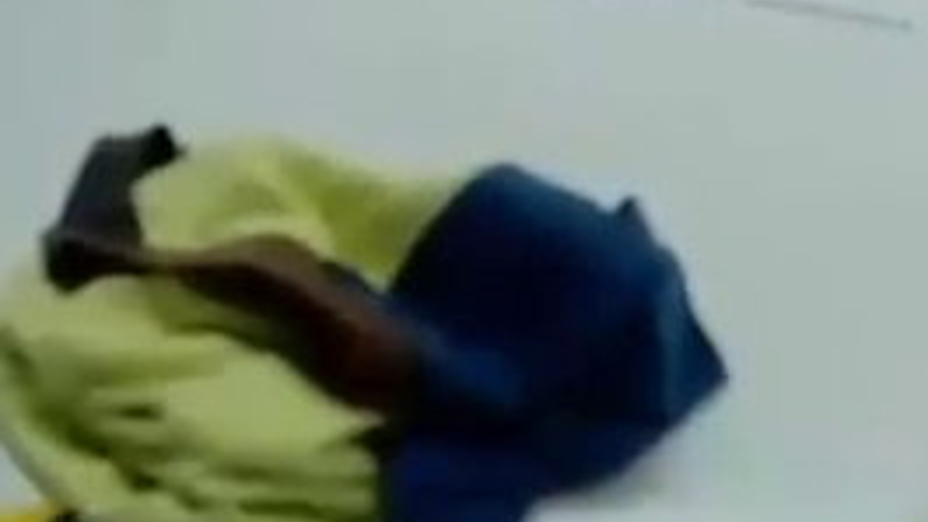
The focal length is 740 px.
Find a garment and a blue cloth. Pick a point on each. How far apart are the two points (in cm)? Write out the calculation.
Garment: at (264, 348), depth ≈ 21.3 cm
Blue cloth: at (569, 352), depth ≈ 20.7 cm
Offset across the image ≈ 9.1 cm
Depth offset = 21.3 - 20.7 = 0.6 cm
Straight-line distance = √(offset across the image² + depth offset²) = √(9.1² + 0.6²) = 9.1 cm
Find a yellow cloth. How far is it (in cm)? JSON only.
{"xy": [187, 439], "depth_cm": 19.2}
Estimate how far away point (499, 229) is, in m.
0.221
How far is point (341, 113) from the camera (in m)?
0.408
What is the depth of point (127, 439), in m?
0.204
